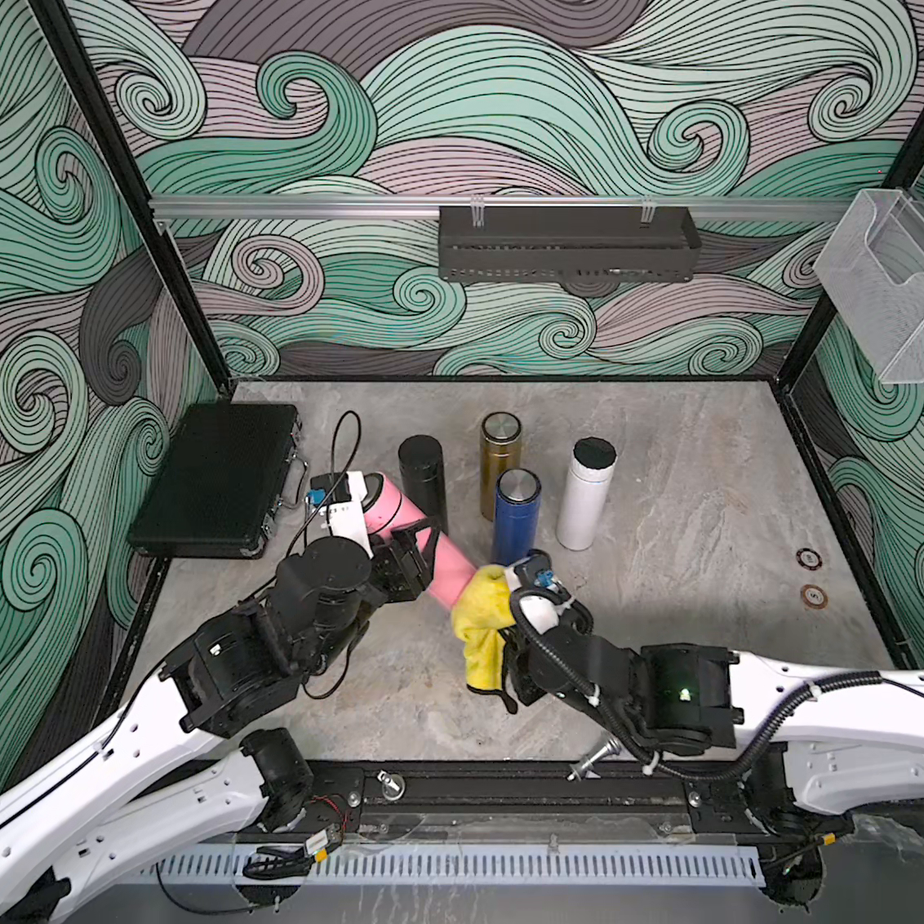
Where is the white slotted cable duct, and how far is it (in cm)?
(157, 866), 70.3 cm
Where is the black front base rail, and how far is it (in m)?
(432, 792), 0.761 m
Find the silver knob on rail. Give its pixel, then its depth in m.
(393, 788), 0.725 m
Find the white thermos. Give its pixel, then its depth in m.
(593, 462), 0.830 m
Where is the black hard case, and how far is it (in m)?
(215, 451), 1.053 m
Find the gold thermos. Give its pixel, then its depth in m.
(501, 435), 0.866 m
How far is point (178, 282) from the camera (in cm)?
106.6
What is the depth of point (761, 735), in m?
0.460
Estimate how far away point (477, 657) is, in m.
0.699
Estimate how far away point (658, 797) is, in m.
0.761
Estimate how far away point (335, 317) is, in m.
1.174
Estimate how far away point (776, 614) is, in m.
0.915
